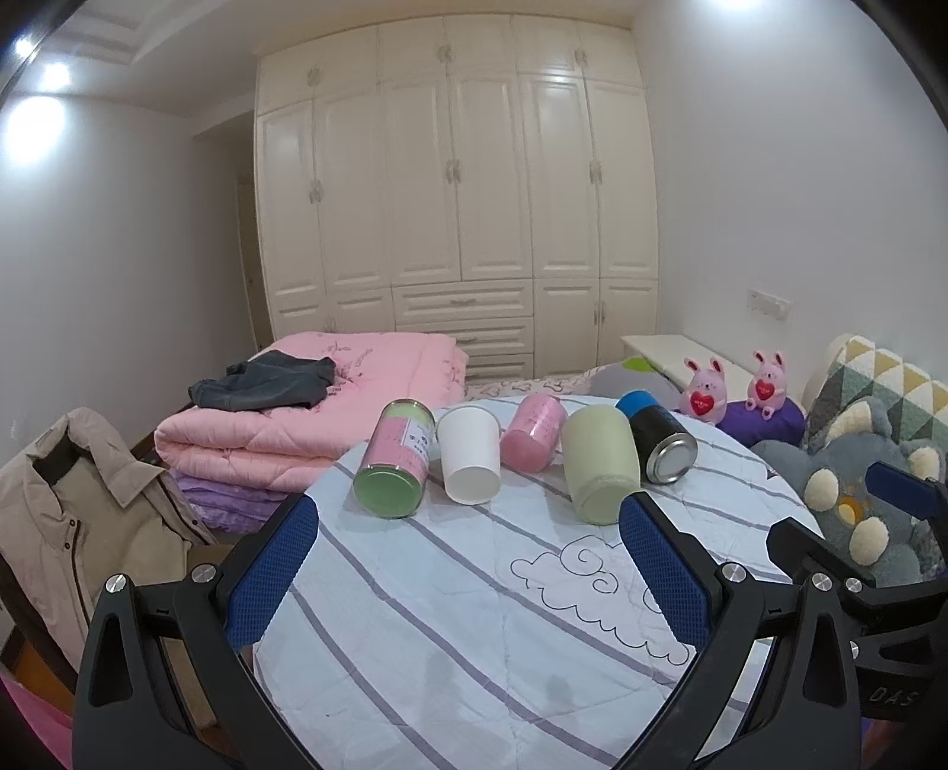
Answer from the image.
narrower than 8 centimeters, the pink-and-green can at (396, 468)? yep
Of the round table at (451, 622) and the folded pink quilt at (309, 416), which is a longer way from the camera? I'd go with the folded pink quilt.
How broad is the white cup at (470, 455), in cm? Approximately 5.9 centimeters.
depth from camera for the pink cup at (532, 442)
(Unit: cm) 36.7 centimeters from the camera.
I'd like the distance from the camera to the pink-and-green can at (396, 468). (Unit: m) Looks like 0.313 meters.
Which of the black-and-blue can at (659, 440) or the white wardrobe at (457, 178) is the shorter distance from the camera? Looks like the black-and-blue can.
